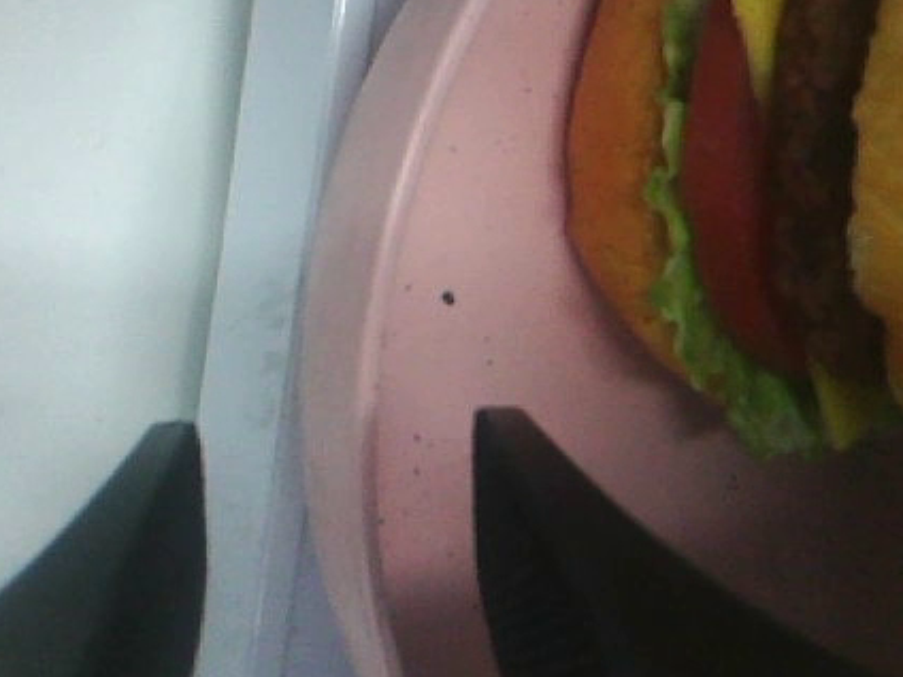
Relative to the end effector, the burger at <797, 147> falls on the right.
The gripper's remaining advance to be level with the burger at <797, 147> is 2.2 in.
